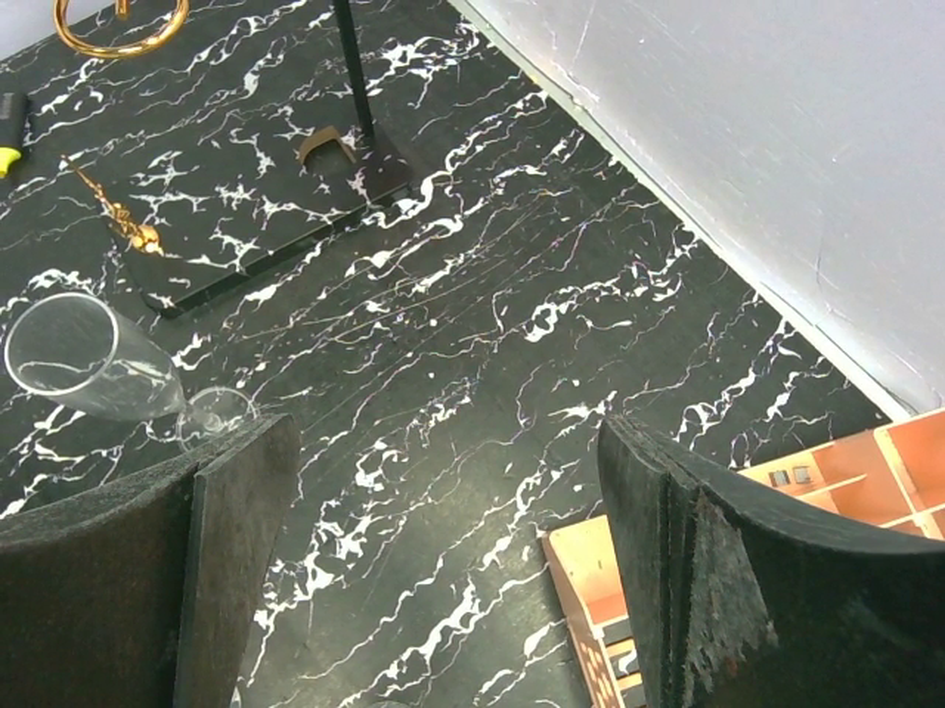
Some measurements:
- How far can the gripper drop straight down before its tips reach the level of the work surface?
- I'd estimate 337 mm.
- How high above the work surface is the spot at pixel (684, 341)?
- Its height is 0 mm.
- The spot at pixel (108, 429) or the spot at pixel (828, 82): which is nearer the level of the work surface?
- It's the spot at pixel (108, 429).
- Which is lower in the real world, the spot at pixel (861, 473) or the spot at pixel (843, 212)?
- The spot at pixel (861, 473) is lower.
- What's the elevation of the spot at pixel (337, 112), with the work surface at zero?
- It's 19 mm up.
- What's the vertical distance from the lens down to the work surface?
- It's 485 mm up.
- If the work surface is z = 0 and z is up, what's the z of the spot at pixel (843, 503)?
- Its height is 26 mm.
